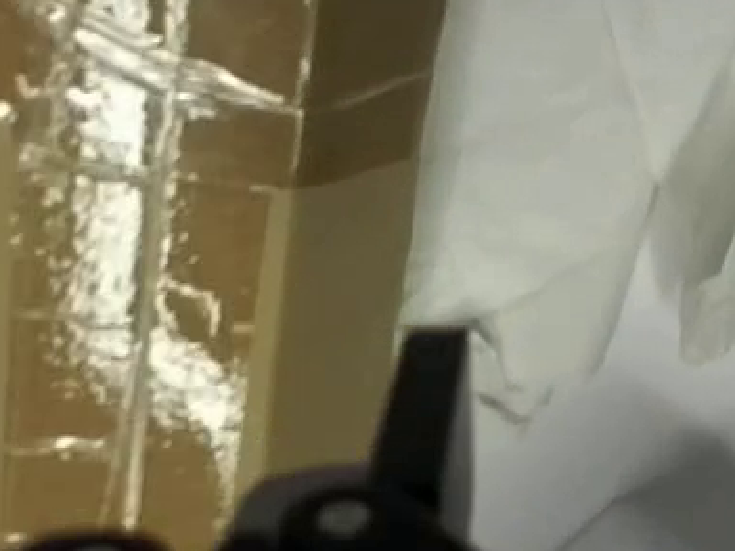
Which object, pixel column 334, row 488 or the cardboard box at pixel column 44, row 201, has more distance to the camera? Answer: I'd go with the cardboard box at pixel column 44, row 201.
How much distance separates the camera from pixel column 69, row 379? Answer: 0.316 meters, roughly.
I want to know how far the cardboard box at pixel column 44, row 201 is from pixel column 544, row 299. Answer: That's roughly 0.127 meters.
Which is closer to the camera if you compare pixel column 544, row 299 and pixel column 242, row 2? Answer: Should be pixel column 242, row 2.
